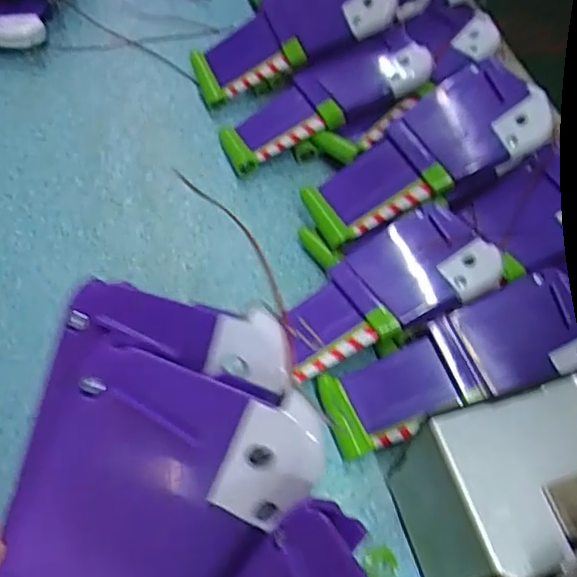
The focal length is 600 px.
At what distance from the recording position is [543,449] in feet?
0.592

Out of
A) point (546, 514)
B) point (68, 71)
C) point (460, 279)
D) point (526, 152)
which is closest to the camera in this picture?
point (546, 514)

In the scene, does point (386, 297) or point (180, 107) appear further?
point (180, 107)

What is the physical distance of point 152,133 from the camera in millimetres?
357

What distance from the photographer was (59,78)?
0.381 meters

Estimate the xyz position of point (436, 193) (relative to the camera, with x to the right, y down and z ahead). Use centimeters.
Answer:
(7.4, -4.7, 29.7)

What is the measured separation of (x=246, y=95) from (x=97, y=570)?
0.989ft

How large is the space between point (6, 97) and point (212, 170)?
14.5 centimetres

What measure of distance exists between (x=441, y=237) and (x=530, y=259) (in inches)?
1.72

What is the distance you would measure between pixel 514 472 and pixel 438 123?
7.44 inches

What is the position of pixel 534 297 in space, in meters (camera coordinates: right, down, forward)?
(0.108, 0.004, 0.262)

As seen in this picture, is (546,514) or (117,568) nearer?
(117,568)

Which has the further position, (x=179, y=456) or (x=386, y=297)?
(x=386, y=297)

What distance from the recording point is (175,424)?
0.376 feet

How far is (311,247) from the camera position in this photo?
0.308 m

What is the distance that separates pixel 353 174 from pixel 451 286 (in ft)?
0.271

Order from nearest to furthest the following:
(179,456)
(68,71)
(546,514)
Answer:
(179,456), (546,514), (68,71)

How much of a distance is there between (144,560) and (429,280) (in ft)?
0.605

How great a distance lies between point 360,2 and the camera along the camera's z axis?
33.9 centimetres

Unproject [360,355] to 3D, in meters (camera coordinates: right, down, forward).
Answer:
(0.032, 0.030, 0.264)

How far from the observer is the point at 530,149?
0.951ft

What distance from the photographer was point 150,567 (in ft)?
0.395

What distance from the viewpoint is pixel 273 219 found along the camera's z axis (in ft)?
1.073
